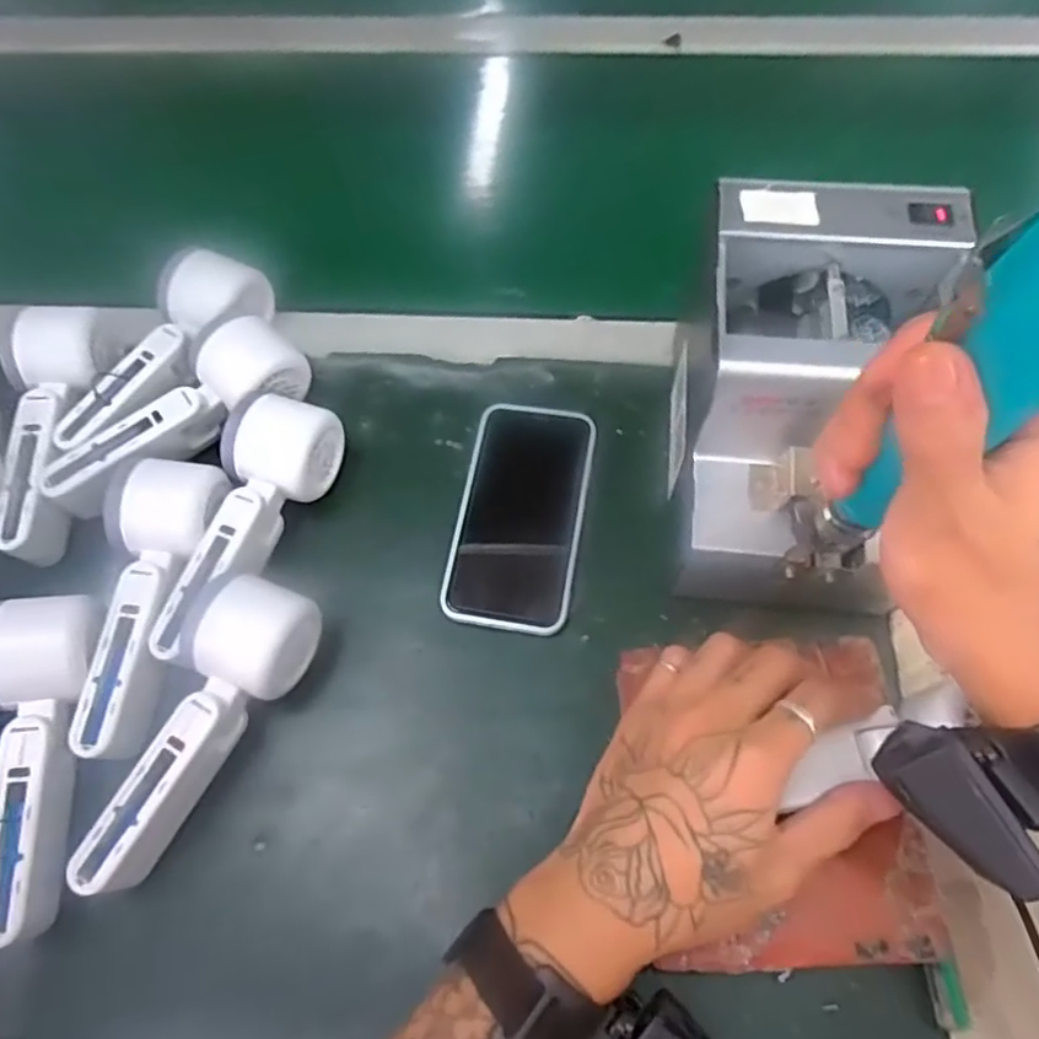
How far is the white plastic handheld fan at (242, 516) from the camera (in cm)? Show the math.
Edge pixels: (280, 399), (186, 663)
Actual size parallel to the image plane ~ 16.3 cm
Apparent size = sqrt((280 - 186)**2 + (663 - 399)**2) = 280 px
Focal length ~ 750 px
Distance = focal length * actual size / apparent size = 750 * 16.3 / 280 = 43.7 cm
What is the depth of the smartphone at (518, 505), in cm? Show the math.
Edge pixels: (536, 408), (499, 630)
Actual size parallel to the image plane ~ 13.7 cm
Apparent size = sqrt((536 - 499)**2 + (630 - 408)**2) = 225 px
Distance = focal length * actual size / apparent size = 750 * 13.7 / 225 = 45.7 cm
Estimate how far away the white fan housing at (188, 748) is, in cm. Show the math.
Edge pixels: (265, 578), (91, 896)
Actual size parallel to the image plane ~ 18.8 cm
Apparent size = sqrt((265 - 91)**2 + (896 - 578)**2) = 362 px
Distance = focal length * actual size / apparent size = 750 * 18.8 / 362 = 39.0 cm
